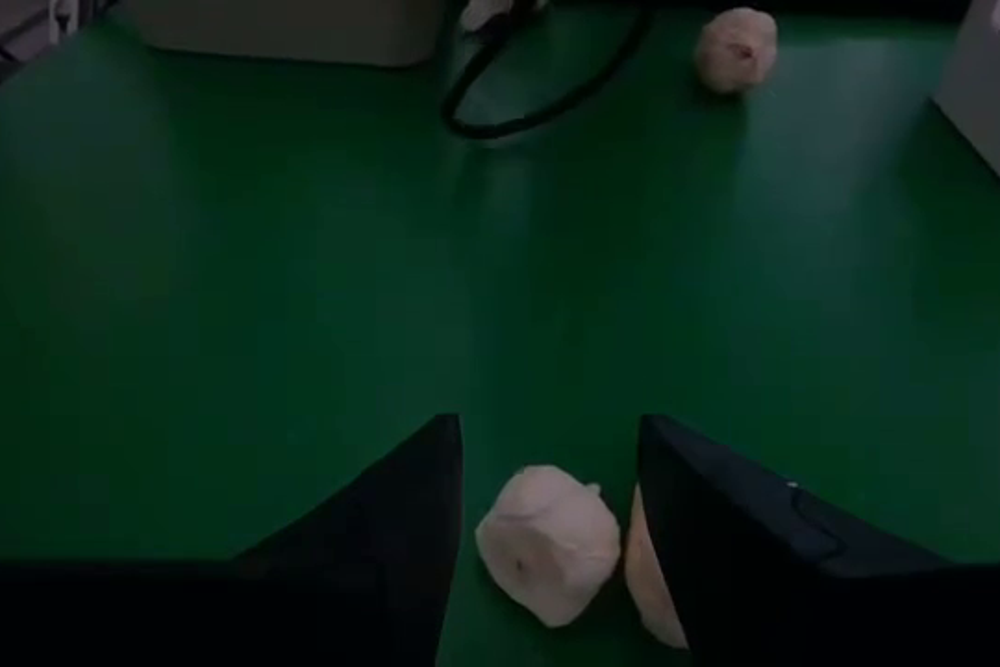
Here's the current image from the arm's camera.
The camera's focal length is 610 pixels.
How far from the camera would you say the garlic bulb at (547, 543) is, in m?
Around 0.139 meters.
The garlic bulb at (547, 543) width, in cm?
Around 3.2 centimeters.
